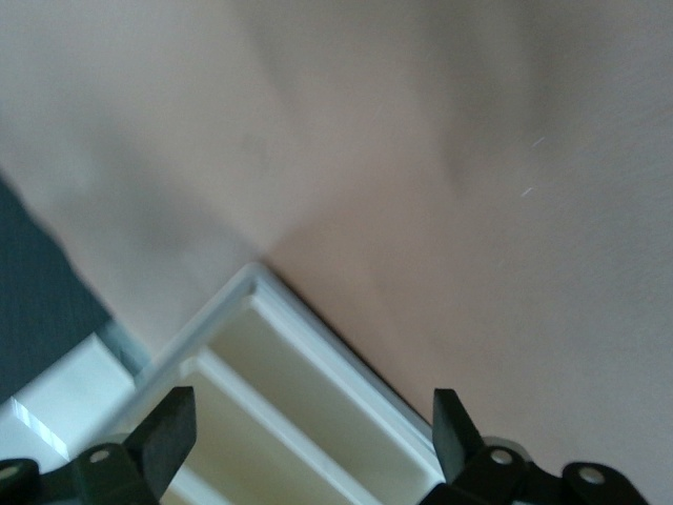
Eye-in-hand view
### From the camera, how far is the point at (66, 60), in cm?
32.5 centimetres.

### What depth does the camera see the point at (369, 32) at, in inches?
7.5 inches.

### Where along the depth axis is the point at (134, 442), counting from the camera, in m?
0.115 metres.

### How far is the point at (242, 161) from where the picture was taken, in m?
0.290 metres.

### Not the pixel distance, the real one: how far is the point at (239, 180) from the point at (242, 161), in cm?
1.9 centimetres.

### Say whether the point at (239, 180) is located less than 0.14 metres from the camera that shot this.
No.

